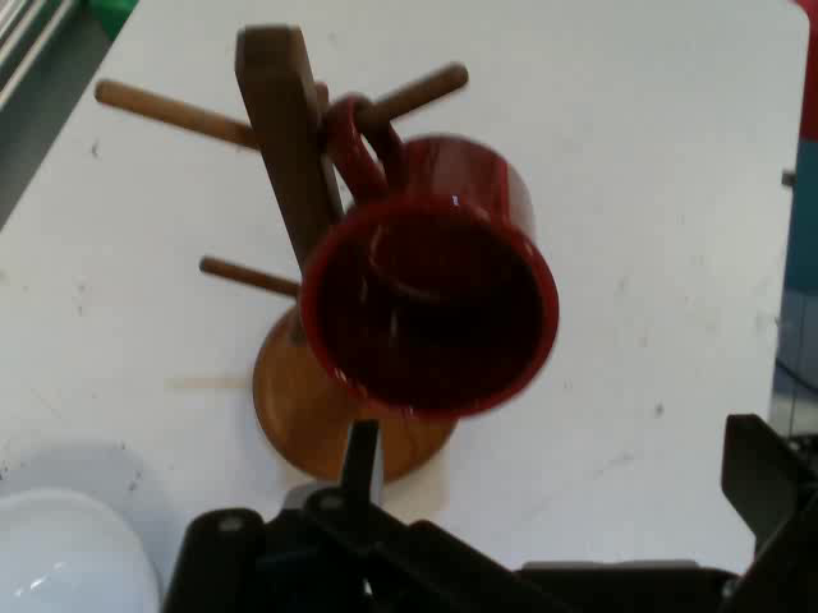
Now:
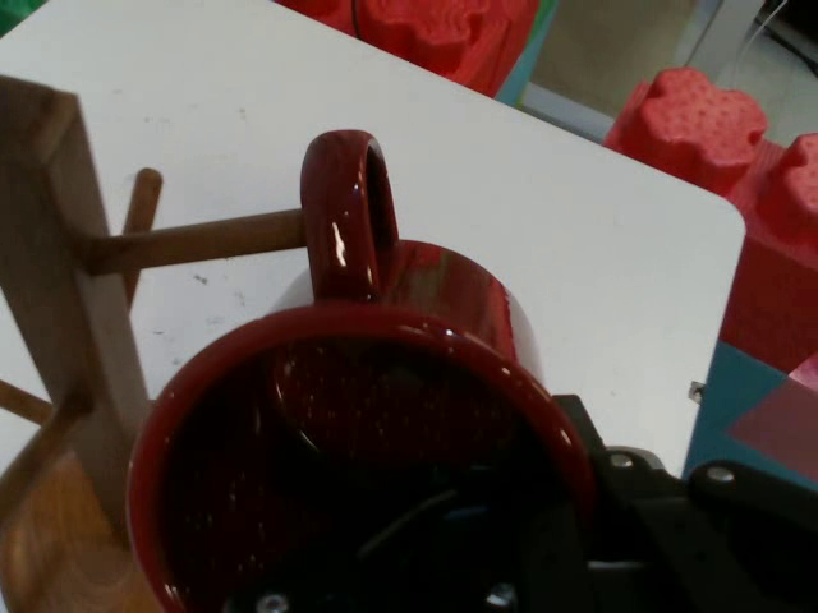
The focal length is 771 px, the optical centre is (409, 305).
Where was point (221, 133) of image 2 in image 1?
[322, 60]
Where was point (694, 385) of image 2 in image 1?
[785, 174]
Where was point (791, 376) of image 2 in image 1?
out of view
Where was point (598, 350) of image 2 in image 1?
[692, 164]
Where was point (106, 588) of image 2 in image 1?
[340, 422]
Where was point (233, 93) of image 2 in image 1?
[322, 23]
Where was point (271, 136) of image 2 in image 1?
[363, 51]
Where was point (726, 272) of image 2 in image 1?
[799, 67]
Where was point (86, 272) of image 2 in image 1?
[320, 152]
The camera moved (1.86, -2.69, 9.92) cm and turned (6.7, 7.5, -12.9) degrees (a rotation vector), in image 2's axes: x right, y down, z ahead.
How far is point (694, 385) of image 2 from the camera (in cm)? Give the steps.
Same point in image 1: (785, 174)
Lens distortion: small
With the camera's turn undone = (785, 174) rotated by (-6.7, -7.5, 12.9) degrees = (674, 340)
Disparity in y = 340 - 385 = -45 px
Pixels from centre = 340 - 305 = 35 px
Depth = (focal length * move down - pixels from centre * move ahead) / disparity = (771 * (-2.69) - 35 * 9.92) / (-45) = (-2073.99 - 347.2) / (-45) = -2421.19 / (-45) = 53.8 cm
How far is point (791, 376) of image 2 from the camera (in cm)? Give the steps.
Same point in image 1: out of view, so can't triangulate
Depth by eye ~ 89.2 cm
